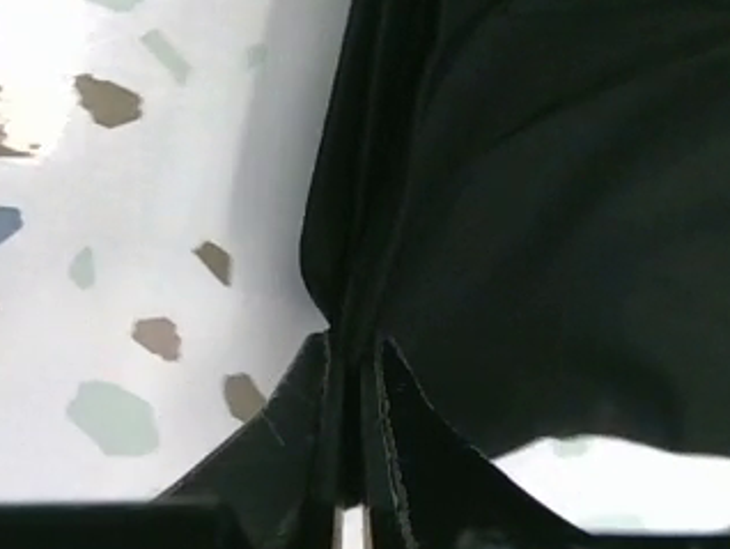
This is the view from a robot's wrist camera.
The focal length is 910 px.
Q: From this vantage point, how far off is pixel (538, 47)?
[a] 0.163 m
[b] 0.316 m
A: a
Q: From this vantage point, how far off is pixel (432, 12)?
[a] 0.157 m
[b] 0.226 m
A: a
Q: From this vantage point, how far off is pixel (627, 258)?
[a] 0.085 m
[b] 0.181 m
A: b
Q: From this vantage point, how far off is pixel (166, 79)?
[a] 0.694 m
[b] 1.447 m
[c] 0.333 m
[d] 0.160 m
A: d
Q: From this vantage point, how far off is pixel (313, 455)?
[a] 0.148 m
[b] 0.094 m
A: b
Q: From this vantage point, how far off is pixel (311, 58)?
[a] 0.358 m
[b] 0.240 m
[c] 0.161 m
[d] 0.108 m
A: c
